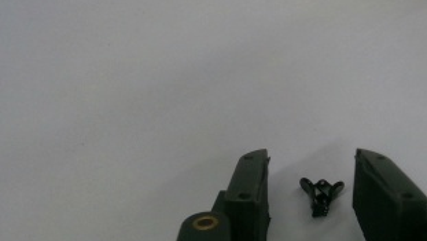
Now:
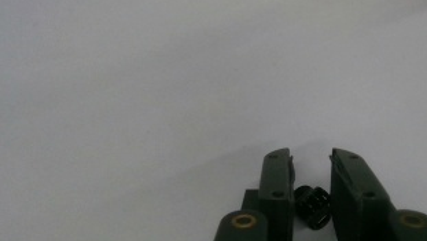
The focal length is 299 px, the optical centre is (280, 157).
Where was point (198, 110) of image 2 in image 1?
[265, 103]
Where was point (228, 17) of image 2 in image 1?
[276, 18]
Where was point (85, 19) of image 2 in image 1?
[148, 35]
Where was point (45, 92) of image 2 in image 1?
[125, 102]
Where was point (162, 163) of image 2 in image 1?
[241, 152]
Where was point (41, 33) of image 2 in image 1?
[112, 52]
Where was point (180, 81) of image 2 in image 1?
[243, 79]
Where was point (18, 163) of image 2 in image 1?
[112, 166]
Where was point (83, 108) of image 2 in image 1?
[160, 111]
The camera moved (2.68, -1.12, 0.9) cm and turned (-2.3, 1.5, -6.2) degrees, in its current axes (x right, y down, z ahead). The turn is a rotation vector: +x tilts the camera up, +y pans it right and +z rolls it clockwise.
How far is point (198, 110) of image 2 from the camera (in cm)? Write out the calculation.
Match in image 1: (265, 103)
Lens distortion: small
Without the rotation = (265, 103) rotated by (2.3, -1.5, 6.2) degrees = (264, 89)
Parallax in x = 264 - 198 = 66 px
Pixels from centre = 264 - 280 = -16 px
Depth = (focal length × move right - pixels from centre × move ahead) / parallax = (299 × 2.68 - (-16) × 0.9) / 66 = (801.32 - (-14.4)) / 66 = 815.72 / 66 = 12.4 cm
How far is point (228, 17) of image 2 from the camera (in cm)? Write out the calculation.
Match in image 1: (276, 18)
Lens distortion: small
Without the rotation = (276, 18) rotated by (2.3, -1.5, 6.2) degrees = (284, 3)
Parallax in x = 284 - 228 = 56 px
Pixels from centre = 284 - 280 = 4 px
Depth = (focal length × move right - pixels from centre × move ahead) / parallax = (299 × 2.68 - 4 × 0.9) / 56 = (801.32 - 3.6) / 56 = 797.72 / 56 = 14.2 cm
